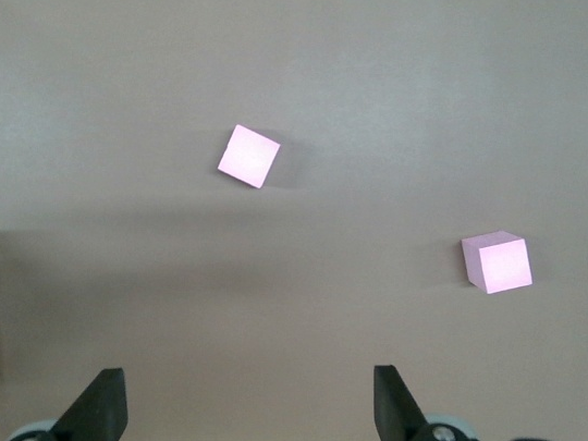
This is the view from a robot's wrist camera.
(1) quick q: the spot at pixel (319,269) farther from cam than the spot at pixel (400,411)? Write 1 for yes and 0 for no.
Solution: 1
(2) From the viewpoint of this shot, is the spot at pixel (487,176) under 120 cm away? Write 1 for yes and 0 for no.
Solution: 1
(3) What is the depth value of the spot at pixel (20,366)? Tell me briefly.
Solution: 62.7 cm.
(4) does the spot at pixel (306,82) sit further than 36 cm away from the lens
Write 1 for yes and 0 for no.
Solution: 1
(5) So how far is the spot at pixel (306,82) from the spot at pixel (20,366)? Tell me briefly.
Solution: roughly 60.3 cm
(6) What's the distance to the spot at pixel (185,241) from the camera position? Tell me briefly.
Solution: Roughly 60.0 cm.
